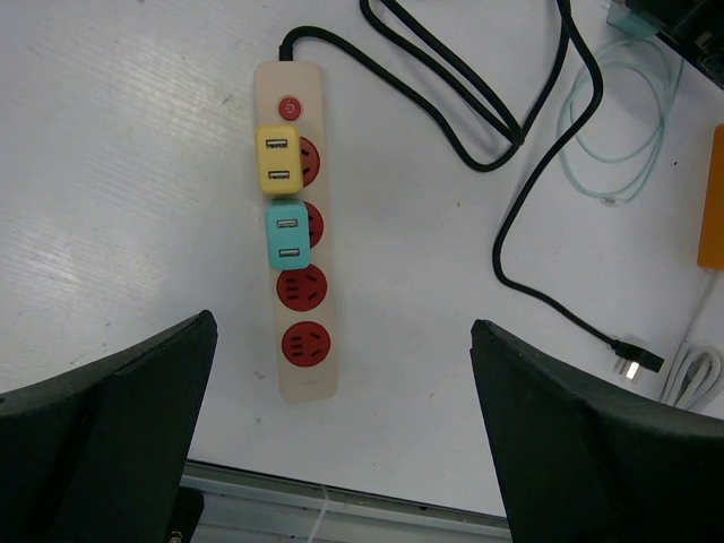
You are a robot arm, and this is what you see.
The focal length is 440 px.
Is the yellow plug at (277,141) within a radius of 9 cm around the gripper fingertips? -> No.
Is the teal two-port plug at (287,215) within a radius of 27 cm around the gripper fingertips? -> Yes.
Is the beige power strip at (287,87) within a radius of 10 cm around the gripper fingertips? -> No.
